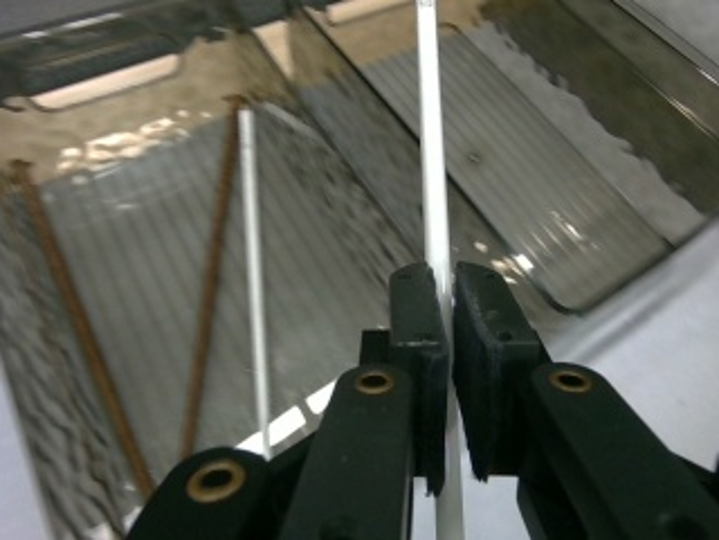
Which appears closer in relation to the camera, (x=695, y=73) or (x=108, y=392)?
(x=108, y=392)

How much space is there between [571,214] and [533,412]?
0.920 feet

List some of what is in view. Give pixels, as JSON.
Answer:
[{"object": "white chopstick", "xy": [430, 169]}]

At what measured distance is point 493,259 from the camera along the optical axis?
8.71 inches

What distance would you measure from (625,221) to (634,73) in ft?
0.306

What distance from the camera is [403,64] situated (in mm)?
371

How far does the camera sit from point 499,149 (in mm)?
335

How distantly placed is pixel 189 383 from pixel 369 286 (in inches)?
4.19

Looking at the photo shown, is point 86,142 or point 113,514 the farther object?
point 86,142

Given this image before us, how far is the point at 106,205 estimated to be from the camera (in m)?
0.301

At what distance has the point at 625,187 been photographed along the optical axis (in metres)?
0.317

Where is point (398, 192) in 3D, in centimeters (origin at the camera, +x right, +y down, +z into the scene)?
(2.3, -4.5, 28.2)

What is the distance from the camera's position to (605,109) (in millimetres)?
304

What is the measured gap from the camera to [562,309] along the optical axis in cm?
19.7

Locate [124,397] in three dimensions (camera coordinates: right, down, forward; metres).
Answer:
(-0.114, 0.062, 0.248)

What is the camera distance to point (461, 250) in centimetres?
24.8

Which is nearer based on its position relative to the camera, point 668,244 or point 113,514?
point 113,514

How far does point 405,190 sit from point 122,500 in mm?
200
